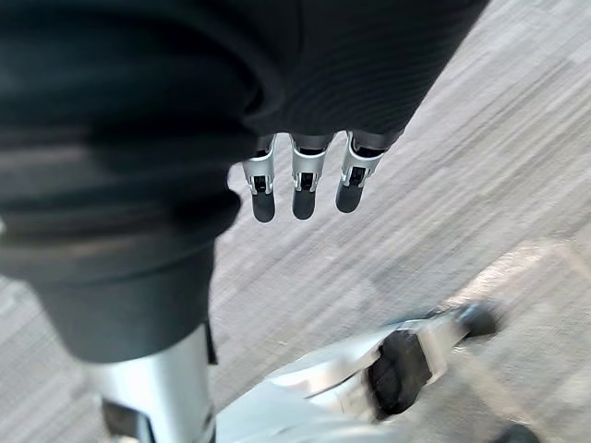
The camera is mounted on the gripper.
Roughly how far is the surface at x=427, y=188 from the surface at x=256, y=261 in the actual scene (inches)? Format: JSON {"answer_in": 15.5}
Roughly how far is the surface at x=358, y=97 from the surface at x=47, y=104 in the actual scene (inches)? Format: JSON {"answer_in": 2.4}
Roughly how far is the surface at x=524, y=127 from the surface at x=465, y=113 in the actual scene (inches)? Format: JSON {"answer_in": 4.3}
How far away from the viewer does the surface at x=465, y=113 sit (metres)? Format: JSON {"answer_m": 0.587}
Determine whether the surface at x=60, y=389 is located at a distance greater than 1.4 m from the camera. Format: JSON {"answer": false}
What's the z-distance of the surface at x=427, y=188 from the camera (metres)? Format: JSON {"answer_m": 0.570}
